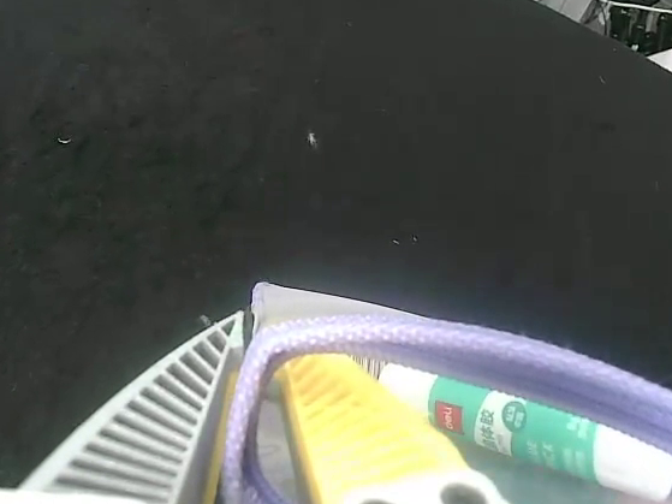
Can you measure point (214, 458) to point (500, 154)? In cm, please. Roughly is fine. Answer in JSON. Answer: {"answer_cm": 26}
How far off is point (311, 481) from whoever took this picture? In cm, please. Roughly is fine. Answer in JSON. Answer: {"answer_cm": 8}
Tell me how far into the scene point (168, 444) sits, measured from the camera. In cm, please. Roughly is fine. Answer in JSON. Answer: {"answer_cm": 9}
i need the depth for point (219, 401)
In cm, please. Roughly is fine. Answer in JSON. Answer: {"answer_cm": 10}
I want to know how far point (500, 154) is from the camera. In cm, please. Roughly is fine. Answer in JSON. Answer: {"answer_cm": 31}
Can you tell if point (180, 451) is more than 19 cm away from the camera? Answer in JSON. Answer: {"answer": false}
